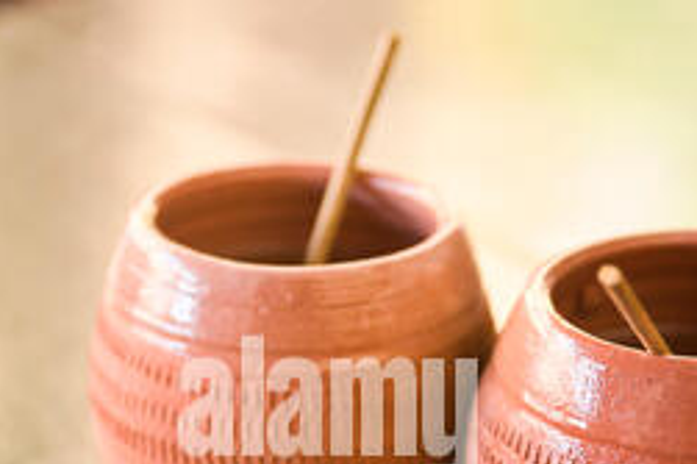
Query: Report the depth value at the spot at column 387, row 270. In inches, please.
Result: 21.4 in
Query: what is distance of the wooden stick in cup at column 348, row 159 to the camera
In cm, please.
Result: 57.3 cm
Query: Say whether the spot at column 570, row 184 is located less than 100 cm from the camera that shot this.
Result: yes
